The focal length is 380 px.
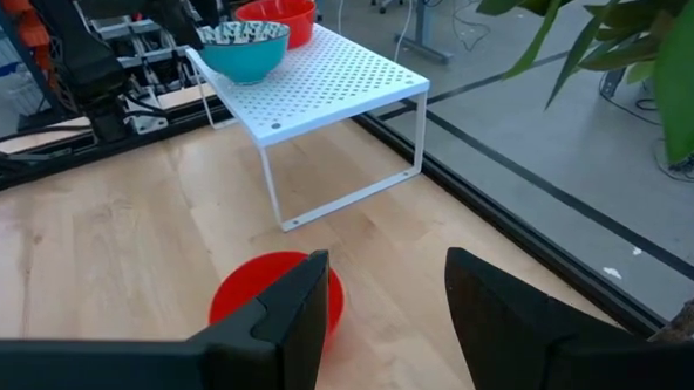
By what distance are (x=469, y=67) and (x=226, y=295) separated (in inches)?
115.07

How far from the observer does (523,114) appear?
230.0 centimetres

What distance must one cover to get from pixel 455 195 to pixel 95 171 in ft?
1.790

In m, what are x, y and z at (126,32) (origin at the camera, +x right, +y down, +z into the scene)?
(-1.123, -0.827, 1.920)

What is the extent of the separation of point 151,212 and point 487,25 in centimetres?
375.5

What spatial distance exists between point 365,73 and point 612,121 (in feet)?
7.487

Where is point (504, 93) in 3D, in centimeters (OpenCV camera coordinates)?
(105.1, -67.9, 252.6)

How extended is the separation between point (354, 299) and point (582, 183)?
1.788 meters

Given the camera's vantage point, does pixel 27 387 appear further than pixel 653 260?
No

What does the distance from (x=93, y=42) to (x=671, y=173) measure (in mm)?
2277

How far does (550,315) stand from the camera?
0.065 meters

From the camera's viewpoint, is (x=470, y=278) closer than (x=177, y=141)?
Yes

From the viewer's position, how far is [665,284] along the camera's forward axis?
1.329 m

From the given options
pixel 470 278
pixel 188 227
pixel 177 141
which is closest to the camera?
pixel 470 278

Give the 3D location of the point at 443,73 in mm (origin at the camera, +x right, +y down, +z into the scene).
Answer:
(716, -902, 2813)

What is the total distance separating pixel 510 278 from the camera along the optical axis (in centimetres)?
8.3

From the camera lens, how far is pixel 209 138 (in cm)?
64.9

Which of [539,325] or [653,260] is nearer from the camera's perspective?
[539,325]

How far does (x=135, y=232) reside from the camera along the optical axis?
0.481 m

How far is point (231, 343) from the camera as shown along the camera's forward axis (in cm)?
5.6

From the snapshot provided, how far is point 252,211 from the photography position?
499mm

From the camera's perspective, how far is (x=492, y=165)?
1932 millimetres

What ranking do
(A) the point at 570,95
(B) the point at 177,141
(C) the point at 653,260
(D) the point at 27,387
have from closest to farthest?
(D) the point at 27,387 → (B) the point at 177,141 → (C) the point at 653,260 → (A) the point at 570,95
